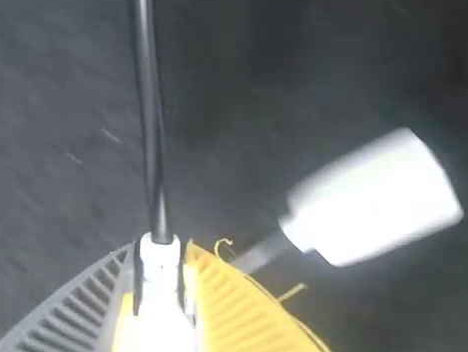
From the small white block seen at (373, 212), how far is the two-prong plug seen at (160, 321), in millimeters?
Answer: 82mm
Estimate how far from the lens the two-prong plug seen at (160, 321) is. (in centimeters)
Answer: 12.7cm
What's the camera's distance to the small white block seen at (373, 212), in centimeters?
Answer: 15.5cm
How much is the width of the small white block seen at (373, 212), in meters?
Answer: 0.059m
